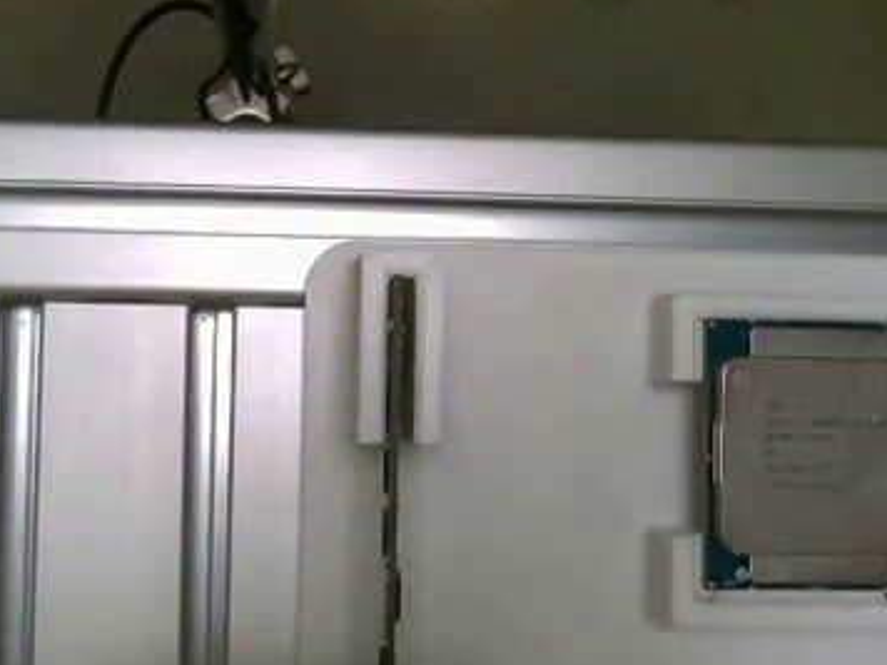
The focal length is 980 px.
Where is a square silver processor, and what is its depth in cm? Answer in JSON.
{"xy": [823, 439], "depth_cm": 18.6}
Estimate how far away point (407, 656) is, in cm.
19.4
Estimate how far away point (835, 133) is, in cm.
110.1
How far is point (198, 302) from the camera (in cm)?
20.4
